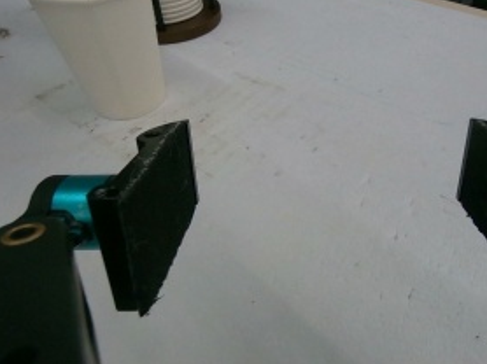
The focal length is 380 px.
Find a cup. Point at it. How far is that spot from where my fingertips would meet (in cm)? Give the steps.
Where the fingertips would meet: pixel (327, 186), depth ~ 11.2 cm
Cup: pixel (116, 74), depth ~ 25.3 cm
Forward = object depth - fingertip depth = 25.3 - 11.2 = 14.1 cm
Right of the fingertips ~ -13.0 cm
Down from the fingertips ~ -6.6 cm
Total distance = sqrt(forward**2 + right**2 + down**2) = sqrt(14.1**2 + (-13.0)**2 + (-6.6)**2) = 20.3 cm
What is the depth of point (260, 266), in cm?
19.1
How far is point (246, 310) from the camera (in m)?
0.175
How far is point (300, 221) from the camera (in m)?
0.211
